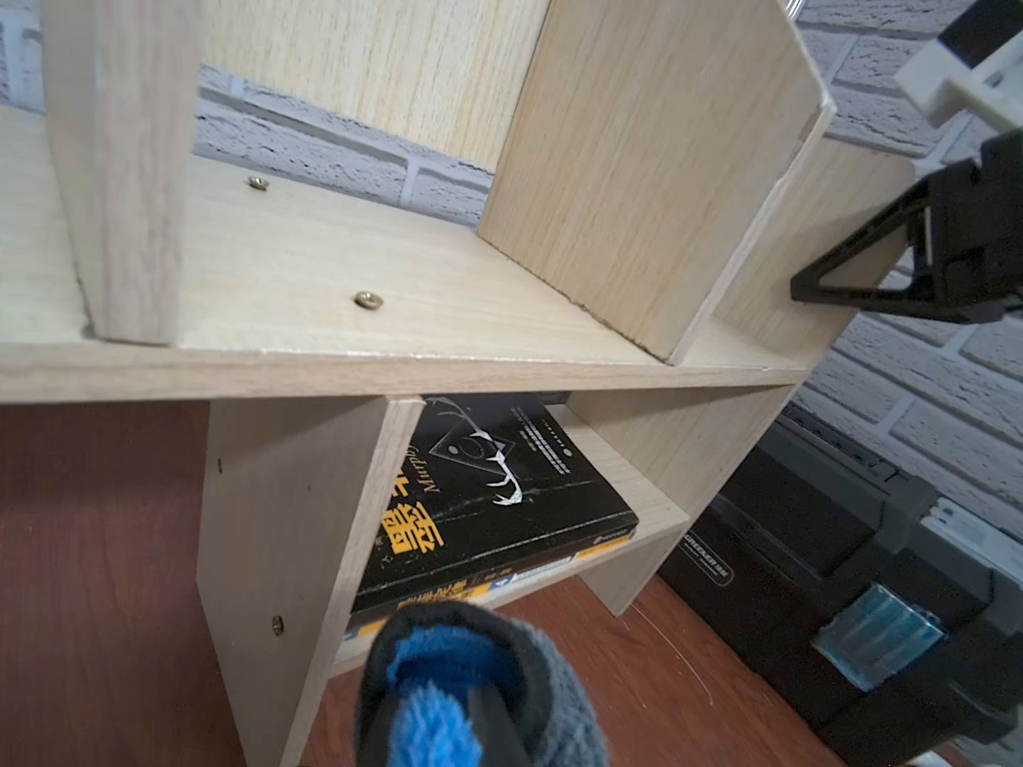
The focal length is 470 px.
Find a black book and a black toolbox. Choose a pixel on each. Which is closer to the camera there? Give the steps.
Black book: pixel (480, 497), depth ≈ 25.1 cm
Black toolbox: pixel (873, 600), depth ≈ 34.9 cm
Comparison: 25.1 < 34.9
Closer: black book
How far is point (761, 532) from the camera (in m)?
0.403
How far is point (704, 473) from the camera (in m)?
0.359
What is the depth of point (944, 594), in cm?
32.2
